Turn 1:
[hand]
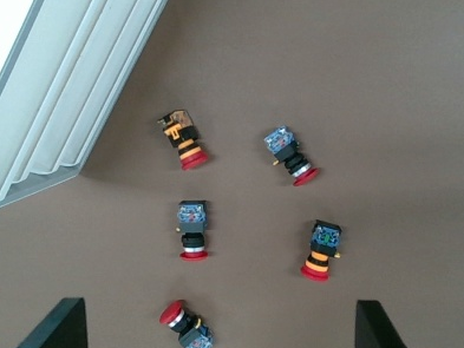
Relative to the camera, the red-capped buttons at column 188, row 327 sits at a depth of 650 millimetres.
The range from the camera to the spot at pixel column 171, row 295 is 664 millimetres.
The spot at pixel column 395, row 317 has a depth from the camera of 642 millimetres.
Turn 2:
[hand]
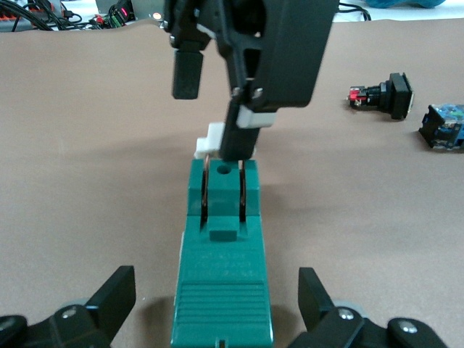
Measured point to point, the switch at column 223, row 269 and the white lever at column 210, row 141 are 83 millimetres apart.
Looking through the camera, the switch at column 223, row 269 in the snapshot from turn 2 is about 135 millimetres away.
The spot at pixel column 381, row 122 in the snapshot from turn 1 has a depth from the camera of 599 millimetres.
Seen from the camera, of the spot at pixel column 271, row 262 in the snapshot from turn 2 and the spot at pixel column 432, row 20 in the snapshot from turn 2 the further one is the spot at pixel column 432, row 20 in the snapshot from turn 2.
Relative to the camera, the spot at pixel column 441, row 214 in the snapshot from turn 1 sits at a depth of 613 millimetres.
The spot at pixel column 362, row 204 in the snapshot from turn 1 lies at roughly 619 millimetres from the camera.
